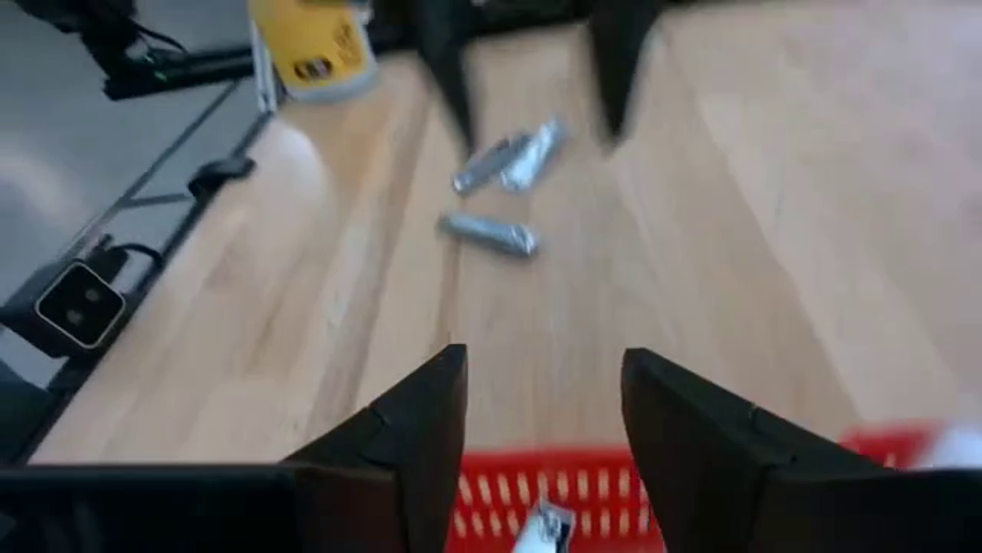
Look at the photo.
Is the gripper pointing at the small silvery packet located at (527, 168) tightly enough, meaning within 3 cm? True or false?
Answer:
True
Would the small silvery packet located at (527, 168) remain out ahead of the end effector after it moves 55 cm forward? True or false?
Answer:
False
